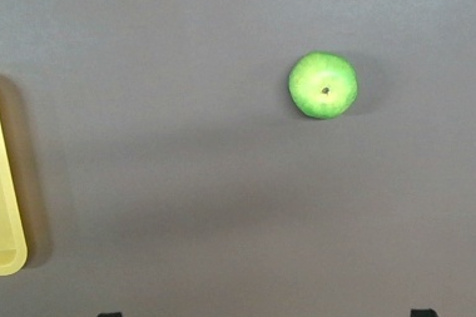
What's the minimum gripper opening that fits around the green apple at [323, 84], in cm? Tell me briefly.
The estimated width of the green apple at [323, 84] is 7.6 centimetres.
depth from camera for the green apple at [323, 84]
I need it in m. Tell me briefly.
The camera sees the green apple at [323, 84] at a depth of 0.531 metres.
